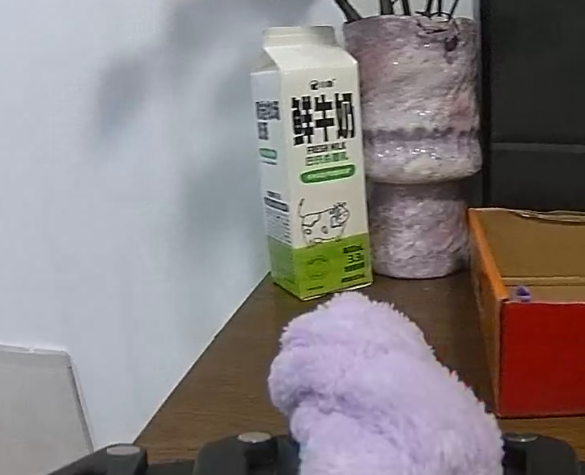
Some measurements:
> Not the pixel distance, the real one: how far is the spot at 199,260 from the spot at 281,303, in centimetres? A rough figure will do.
Roughly 25 cm
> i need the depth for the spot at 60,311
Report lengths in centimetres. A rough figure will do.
Roughly 82 cm
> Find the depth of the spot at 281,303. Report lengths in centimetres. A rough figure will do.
Roughly 52 cm
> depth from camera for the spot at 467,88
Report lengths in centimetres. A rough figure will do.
Roughly 51 cm
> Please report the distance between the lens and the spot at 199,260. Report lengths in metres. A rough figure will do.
Roughly 0.74 m
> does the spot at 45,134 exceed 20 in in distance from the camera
Yes
